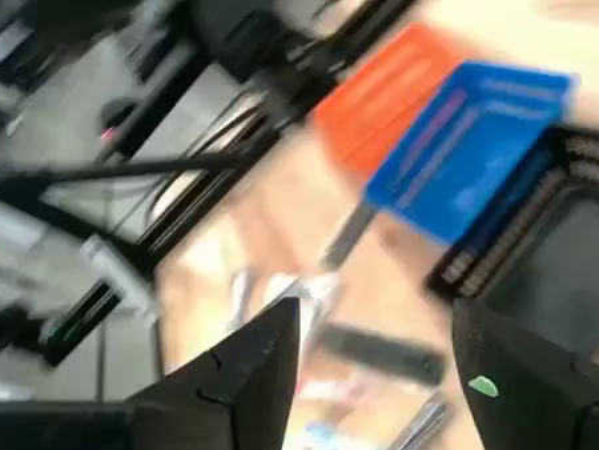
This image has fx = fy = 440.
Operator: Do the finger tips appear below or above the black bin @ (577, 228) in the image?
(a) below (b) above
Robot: a
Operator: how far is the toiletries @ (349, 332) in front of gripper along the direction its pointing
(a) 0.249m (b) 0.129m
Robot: a
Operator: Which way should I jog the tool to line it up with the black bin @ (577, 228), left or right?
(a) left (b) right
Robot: b
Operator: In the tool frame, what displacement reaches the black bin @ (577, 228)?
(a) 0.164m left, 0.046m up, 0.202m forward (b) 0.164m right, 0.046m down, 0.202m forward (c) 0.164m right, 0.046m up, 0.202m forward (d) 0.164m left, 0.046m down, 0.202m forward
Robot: b
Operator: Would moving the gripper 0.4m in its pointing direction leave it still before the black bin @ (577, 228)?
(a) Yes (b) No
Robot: b
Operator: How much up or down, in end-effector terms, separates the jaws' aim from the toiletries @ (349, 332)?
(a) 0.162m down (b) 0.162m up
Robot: a
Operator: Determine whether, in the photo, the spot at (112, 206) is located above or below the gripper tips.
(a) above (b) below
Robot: a
